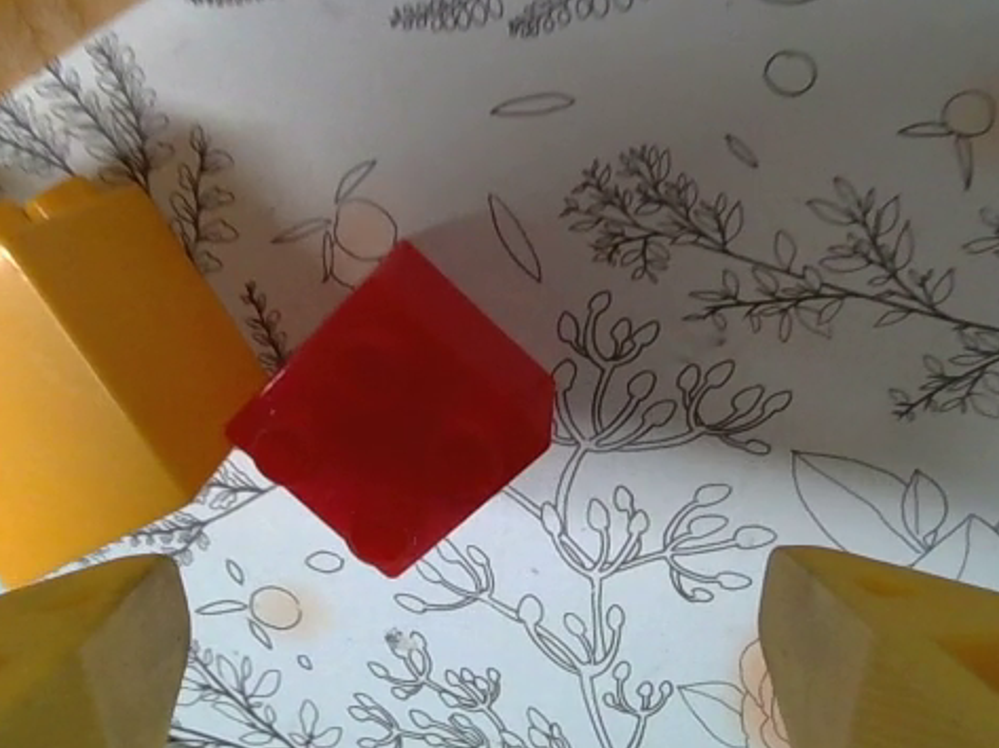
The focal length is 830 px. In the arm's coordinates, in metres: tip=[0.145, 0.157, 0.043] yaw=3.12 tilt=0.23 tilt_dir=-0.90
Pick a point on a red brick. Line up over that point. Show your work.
Red brick: pixel (398, 434)
Going straight down, the gripper lands at: (488, 527)
Gap right in the picture ≈ -0.011 m
Gap up in the picture ≈ 0.013 m
Picture right, in the arm's axes = (cos(yaw), sin(yaw)) = (cos(3.12), sin(3.12)) = (-1.000, 0.022)
Picture up, in the arm's axes = (-sin(yaw), cos(yaw)) = (-0.022, -1.000)
Move = gap right × picture right + gap up × picture up = -0.011 × (-1.000, 0.022) + 0.013 × (-0.022, -1.000) = (0.011, -0.013) m
Goal = tip + move = (0.145, 0.157) + (0.011, -0.013) = (0.156, 0.144) m
Distance to move = √(0.011² + (-0.013)²) = 0.017 m
Lined up to begin with (within 0.02 m)? 0.017 < 0.02, so yes
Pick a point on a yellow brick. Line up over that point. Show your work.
Yellow brick: pixel (47, 402)
Going straight down, the gripper lands at: (488, 527)
Gap right in the picture ≈ -0.053 m
Gap up in the picture ≈ 0.018 m
Picture right, in the arm's axes = (cos(yaw), sin(yaw)) = (cos(3.12), sin(3.12)) = (-1.000, 0.022)
Picture up, in the arm's axes = (-sin(yaw), cos(yaw)) = (-0.022, -1.000)
Move = gap right × picture right + gap up × picture up = -0.053 × (-1.000, 0.022) + 0.018 × (-0.022, -1.000) = (0.053, -0.019) m
Goal = tip + move = (0.145, 0.157) + (0.053, -0.019) = (0.198, 0.138) m
Distance to move = √(0.053² + (-0.019)²) = 0.056 m
Lined up to begin with (within 0.02 m)? 0.056 ≥ 0.02, so no
